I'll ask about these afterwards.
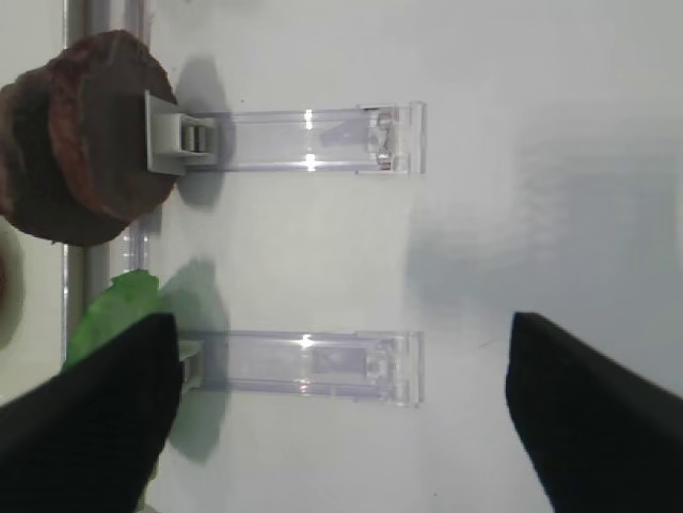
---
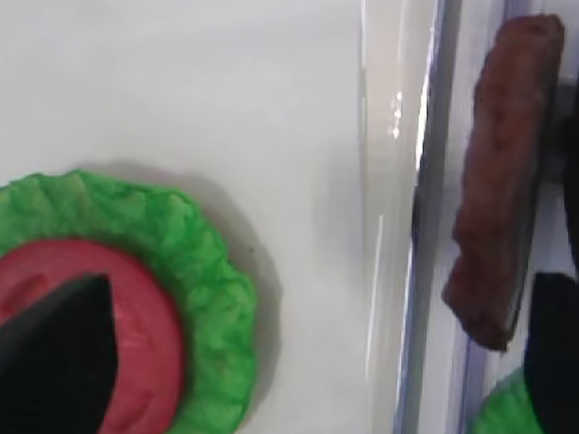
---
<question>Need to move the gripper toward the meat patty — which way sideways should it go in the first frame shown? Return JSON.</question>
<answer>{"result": "left"}</answer>
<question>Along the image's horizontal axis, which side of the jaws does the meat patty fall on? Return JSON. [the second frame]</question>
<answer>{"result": "right"}</answer>
